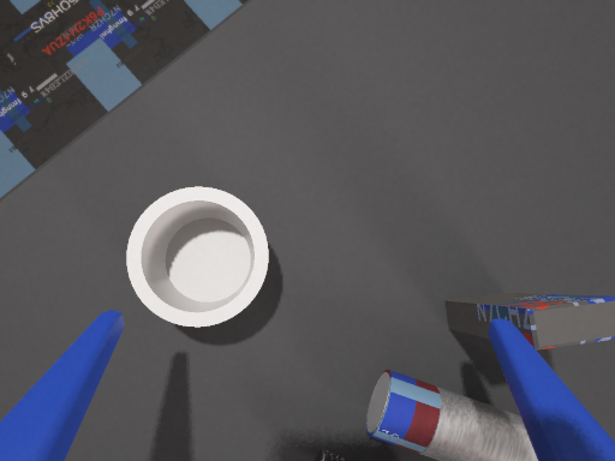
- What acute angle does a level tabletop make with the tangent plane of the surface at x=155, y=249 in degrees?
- About 84°
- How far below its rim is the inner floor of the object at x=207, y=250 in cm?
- About 2.3 centimeters
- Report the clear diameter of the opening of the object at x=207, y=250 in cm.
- About 3.2 centimeters
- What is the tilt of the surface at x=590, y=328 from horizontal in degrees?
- About 0°
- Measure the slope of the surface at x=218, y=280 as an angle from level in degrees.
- About 0°
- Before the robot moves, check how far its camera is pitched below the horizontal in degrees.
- About 83°
